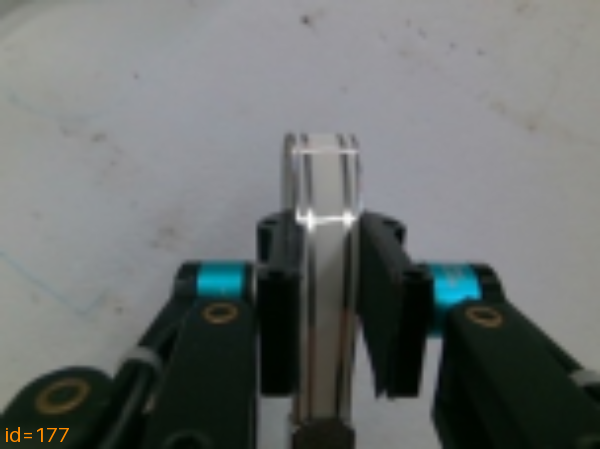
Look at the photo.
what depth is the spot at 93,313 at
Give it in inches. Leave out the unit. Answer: 6.1
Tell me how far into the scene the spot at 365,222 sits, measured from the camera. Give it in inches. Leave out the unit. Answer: 3.9
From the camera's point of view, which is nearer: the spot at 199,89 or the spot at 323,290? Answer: spot at 323,290
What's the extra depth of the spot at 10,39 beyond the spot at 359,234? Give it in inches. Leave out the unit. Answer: 3.6
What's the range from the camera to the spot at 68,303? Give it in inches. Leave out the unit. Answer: 6.1
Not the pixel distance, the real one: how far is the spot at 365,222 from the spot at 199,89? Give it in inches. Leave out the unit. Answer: 5.0
